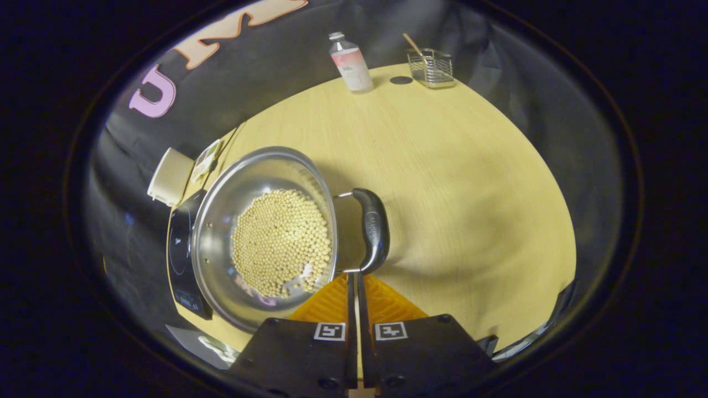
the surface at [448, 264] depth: 16.2 cm
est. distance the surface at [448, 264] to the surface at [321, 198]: 18.2 cm
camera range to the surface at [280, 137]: 34.2 cm
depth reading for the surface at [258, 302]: 19.6 cm
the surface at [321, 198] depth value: 23.1 cm
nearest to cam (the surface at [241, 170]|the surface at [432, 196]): The surface at [432, 196]
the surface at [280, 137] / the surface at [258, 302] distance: 36.2 cm
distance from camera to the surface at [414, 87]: 28.6 cm
